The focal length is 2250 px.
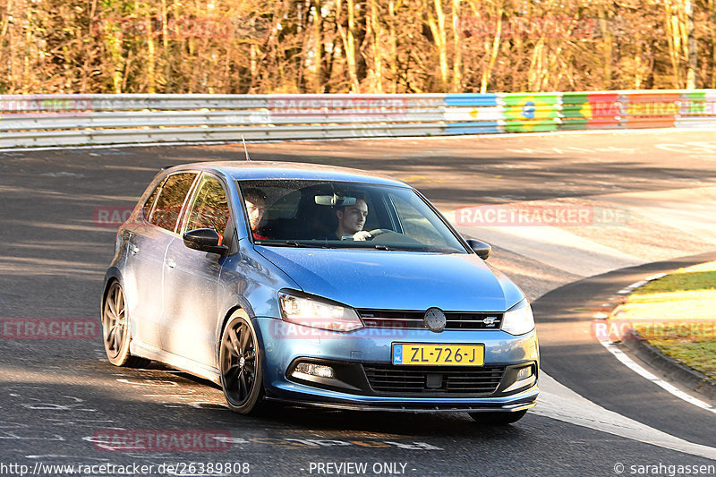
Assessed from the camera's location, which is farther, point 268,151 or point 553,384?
point 268,151

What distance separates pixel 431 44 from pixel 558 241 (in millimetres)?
40530

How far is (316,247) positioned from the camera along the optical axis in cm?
1425

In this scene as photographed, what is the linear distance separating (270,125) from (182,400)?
128 ft

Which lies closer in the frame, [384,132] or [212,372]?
[212,372]

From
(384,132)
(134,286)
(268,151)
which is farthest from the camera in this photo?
(384,132)

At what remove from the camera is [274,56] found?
68812 millimetres

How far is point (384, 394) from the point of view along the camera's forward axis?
12758mm

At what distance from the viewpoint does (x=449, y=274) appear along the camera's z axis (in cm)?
1377

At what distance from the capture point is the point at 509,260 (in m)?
31.1

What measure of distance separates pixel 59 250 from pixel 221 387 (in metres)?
12.4

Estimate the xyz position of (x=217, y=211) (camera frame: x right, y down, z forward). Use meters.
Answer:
(-0.96, -0.18, 15.45)

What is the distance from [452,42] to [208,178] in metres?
58.9

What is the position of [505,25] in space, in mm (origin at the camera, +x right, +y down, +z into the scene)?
(5092, -7368, 77750)

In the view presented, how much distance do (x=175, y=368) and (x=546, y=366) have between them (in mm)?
5913

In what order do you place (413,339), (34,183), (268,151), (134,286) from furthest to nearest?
(268,151), (34,183), (134,286), (413,339)

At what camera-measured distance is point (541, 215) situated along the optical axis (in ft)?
124

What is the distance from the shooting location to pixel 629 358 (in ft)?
72.1

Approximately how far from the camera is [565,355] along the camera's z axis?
21734 millimetres

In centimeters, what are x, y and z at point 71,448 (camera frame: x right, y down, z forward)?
(-144, 106, 1132)

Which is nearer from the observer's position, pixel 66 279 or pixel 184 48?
pixel 66 279

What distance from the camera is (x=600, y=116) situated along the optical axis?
66.4 m

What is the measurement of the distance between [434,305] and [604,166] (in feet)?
128
